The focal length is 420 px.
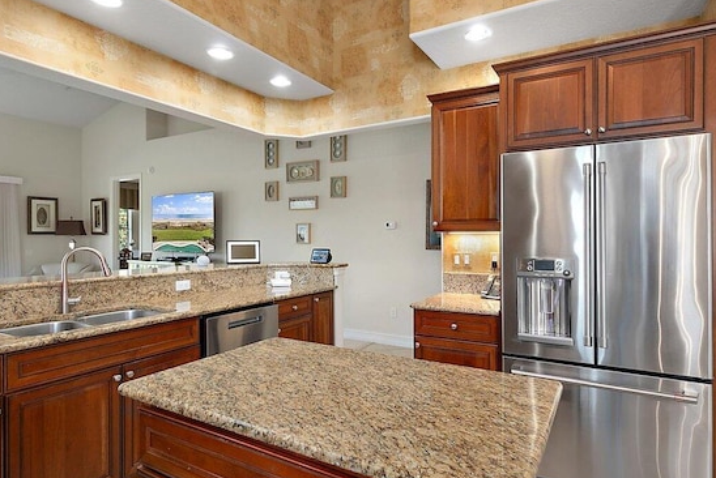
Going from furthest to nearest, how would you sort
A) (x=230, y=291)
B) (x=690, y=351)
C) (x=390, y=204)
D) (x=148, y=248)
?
1. (x=148, y=248)
2. (x=390, y=204)
3. (x=230, y=291)
4. (x=690, y=351)

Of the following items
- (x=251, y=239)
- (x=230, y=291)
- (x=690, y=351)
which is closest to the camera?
(x=690, y=351)

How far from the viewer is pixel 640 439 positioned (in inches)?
79.0

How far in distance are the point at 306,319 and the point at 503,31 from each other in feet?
8.83

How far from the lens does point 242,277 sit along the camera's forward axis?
148 inches

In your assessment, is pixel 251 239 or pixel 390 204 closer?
pixel 390 204

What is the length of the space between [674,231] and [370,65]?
3123 mm

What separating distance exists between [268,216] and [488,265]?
12.9 ft

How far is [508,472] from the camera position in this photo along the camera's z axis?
72 cm

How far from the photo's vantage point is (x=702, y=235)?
192 cm

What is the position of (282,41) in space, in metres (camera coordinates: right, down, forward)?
(-0.63, -1.68, 3.61)

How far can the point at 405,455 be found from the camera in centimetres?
78

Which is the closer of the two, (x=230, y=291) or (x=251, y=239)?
(x=230, y=291)

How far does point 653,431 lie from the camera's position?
198 cm

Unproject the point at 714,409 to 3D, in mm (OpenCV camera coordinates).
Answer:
(1718, 823, 1895)

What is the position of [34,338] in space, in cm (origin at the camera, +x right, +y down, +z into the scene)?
(-141, 44, 189)

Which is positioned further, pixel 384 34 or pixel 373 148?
pixel 373 148

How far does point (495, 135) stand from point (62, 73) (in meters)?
2.91

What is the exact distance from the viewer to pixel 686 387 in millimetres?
1934

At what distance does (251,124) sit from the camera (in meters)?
4.31

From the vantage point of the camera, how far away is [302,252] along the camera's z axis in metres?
6.07

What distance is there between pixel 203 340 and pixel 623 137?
2685 millimetres

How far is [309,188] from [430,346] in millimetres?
3675
